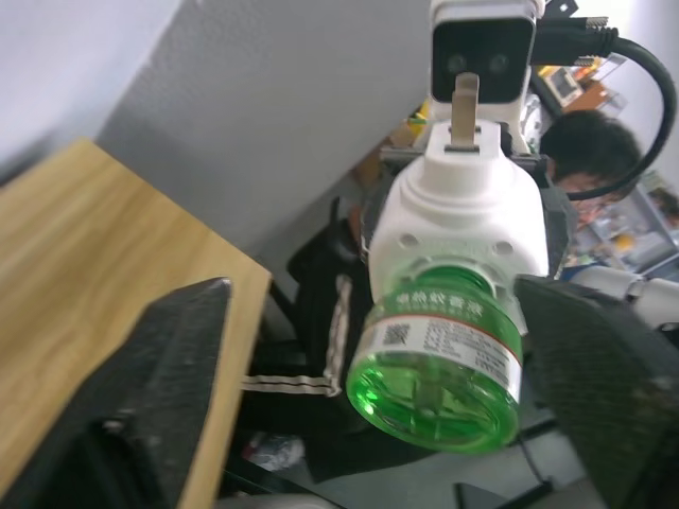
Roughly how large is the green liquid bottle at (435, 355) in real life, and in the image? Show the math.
Physical span ≈ 4.7 cm
Edges: (430, 447), (440, 268)
Span in the image = √((440 − 430)² + (447 − 268)²) = 179 px
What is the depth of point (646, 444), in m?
0.064
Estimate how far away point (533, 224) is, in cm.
12.5
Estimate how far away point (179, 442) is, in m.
0.071
